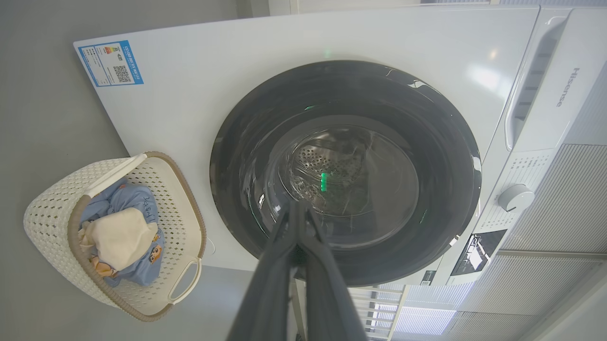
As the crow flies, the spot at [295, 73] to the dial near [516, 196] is four hundred twenty-six millimetres.
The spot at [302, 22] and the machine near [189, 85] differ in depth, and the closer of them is the spot at [302, 22].
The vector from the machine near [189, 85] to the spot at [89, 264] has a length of two hundred eighty-five millimetres.
